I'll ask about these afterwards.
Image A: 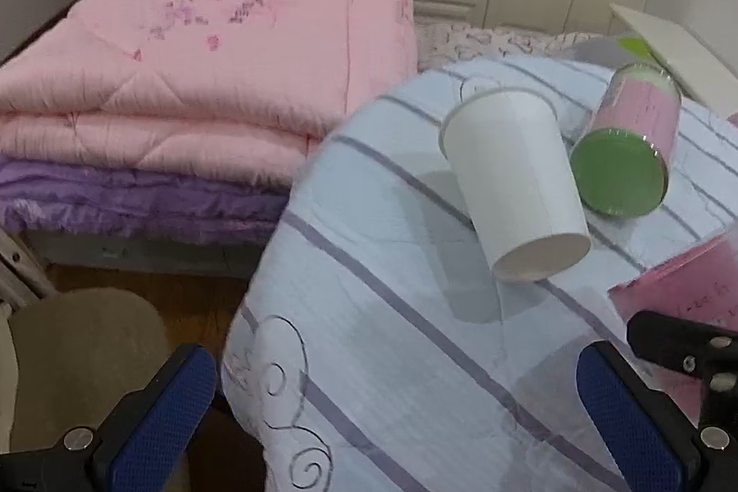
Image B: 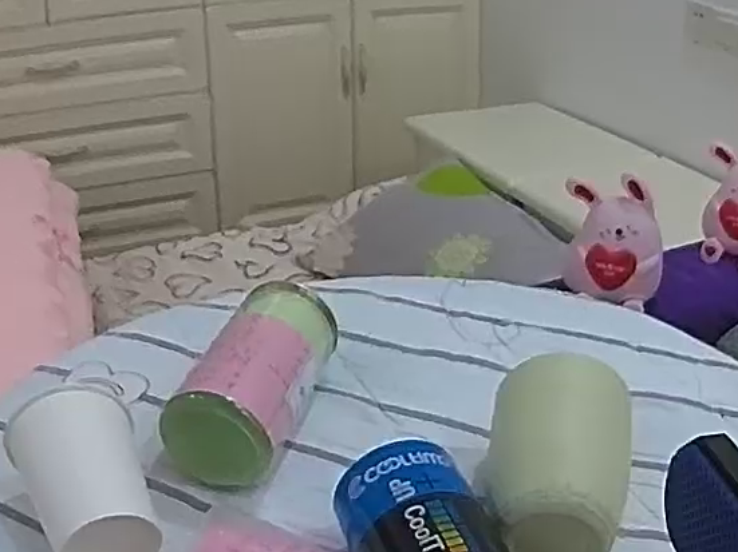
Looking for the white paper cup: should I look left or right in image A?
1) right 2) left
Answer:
1
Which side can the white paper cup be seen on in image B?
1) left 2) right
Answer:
1
